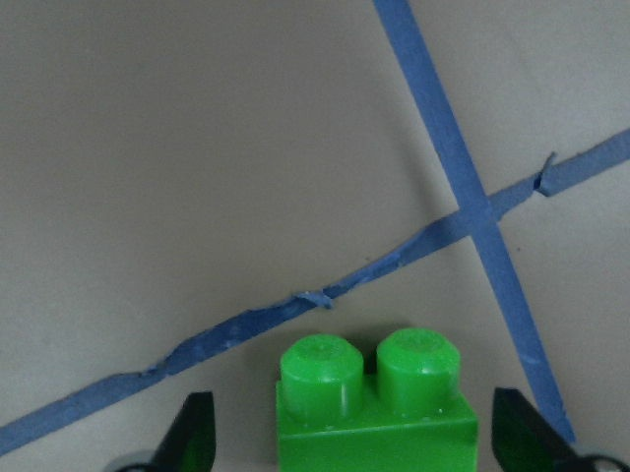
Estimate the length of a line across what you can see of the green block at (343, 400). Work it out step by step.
Real size ≈ 6.1 cm
Edge pixels: (277, 400), (465, 400)
Apparent size = 465 - 277 = 188 px
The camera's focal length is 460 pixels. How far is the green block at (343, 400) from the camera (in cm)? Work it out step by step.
Depth = focal length * real size / apparent size = 460 * 6.1 / 188 = 14.9 cm
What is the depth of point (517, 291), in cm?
16.8
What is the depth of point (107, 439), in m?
0.169
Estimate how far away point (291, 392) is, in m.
0.142
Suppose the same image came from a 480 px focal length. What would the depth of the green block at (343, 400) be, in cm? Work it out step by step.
Depth = focal length * real size / apparent size = 480 * 6.1 / 188 = 15.6 cm
